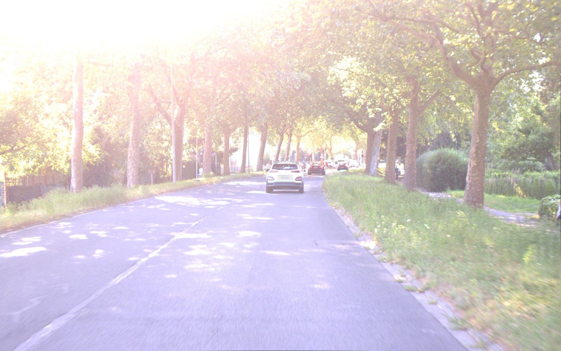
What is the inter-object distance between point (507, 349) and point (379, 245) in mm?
10580

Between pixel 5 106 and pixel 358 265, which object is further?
pixel 5 106

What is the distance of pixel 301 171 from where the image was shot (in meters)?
47.6

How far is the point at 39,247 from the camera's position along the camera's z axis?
701 inches

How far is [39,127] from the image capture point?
52.6 metres

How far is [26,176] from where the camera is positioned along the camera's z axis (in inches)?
2198

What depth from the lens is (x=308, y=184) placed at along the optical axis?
47.8 metres

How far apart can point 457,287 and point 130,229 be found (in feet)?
40.6

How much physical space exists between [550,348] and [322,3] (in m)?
23.7

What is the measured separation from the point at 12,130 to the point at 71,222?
97.2 ft

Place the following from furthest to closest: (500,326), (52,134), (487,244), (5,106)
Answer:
(5,106)
(52,134)
(487,244)
(500,326)

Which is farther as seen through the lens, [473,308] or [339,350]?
[473,308]

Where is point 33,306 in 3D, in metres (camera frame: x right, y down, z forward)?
(-2.64, 1.43, 10.78)

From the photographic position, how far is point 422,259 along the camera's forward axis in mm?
14403

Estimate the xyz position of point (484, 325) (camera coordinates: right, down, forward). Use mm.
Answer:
(1862, 1386, 9072)

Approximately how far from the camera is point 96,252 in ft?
55.6

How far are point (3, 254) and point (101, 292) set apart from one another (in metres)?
5.04

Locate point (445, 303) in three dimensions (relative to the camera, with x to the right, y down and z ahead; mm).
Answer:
(1821, 1424, 10915)

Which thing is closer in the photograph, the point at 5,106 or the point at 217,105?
the point at 5,106

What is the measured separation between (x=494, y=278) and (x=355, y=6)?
17.7m

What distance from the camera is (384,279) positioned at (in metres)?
13.4

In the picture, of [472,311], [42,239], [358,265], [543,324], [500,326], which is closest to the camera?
[543,324]

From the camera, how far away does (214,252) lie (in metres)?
17.1
